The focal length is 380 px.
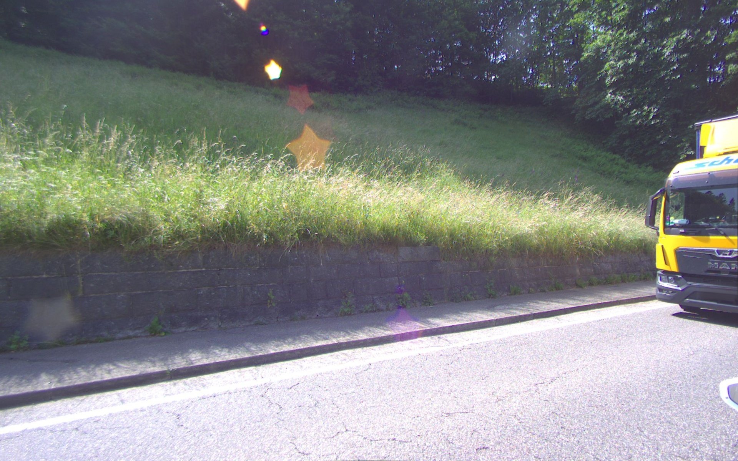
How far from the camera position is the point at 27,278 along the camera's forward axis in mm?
4751

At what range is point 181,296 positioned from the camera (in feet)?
18.3

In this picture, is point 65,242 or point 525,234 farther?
point 525,234

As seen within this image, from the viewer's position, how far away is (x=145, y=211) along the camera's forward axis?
18.8 feet

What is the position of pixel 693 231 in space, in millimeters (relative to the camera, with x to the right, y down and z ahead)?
(6164, -30, 7239)

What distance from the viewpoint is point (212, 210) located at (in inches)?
236

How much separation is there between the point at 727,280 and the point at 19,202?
11.2 m

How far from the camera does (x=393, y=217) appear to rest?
814 cm

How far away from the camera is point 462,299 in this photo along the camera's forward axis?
26.3 ft

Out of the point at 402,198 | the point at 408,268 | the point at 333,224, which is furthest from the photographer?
the point at 402,198

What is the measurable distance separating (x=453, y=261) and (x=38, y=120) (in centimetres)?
1094

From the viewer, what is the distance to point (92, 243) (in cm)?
519

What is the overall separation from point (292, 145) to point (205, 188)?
8064mm

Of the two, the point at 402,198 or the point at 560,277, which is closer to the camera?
the point at 402,198

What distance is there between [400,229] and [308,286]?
7.87 ft

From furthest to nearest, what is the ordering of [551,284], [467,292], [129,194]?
[551,284] > [467,292] > [129,194]

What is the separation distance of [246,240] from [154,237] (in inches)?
51.6

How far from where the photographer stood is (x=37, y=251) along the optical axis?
191 inches

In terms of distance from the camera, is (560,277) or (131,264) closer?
(131,264)

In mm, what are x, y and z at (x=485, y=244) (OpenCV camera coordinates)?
(2688, 252, 8973)

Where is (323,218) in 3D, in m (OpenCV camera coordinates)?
(-0.95, -0.29, 7.45)

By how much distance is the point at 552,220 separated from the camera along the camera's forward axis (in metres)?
10.7

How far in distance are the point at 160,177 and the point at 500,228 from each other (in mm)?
7486
